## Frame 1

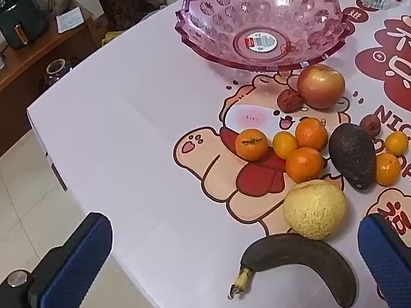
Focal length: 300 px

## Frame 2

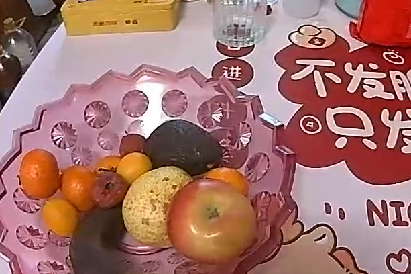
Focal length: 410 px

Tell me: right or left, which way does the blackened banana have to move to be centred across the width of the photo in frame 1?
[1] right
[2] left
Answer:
2
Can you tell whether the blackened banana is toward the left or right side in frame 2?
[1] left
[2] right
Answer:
1
